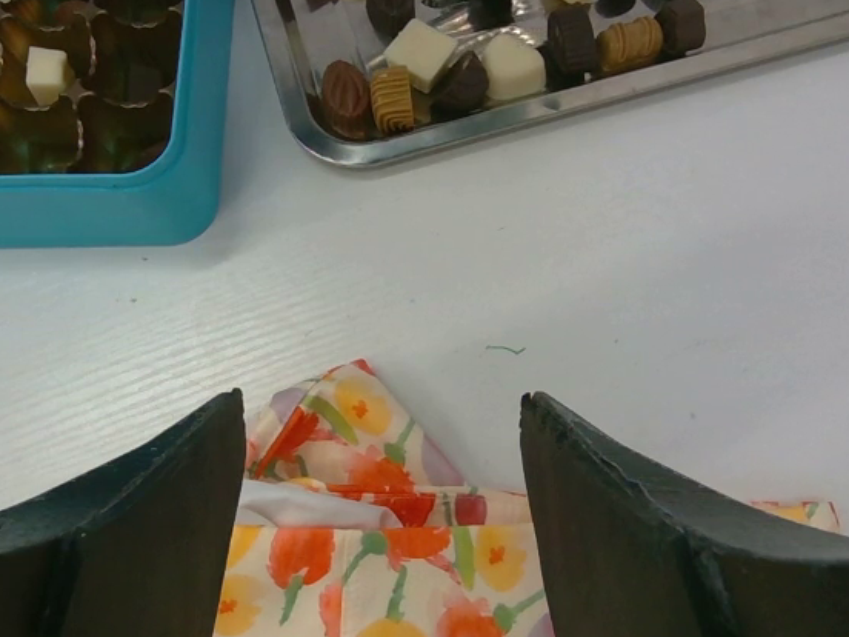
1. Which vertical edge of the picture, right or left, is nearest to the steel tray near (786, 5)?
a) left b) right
b) right
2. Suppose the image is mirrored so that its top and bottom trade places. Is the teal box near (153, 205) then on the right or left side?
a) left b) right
a) left
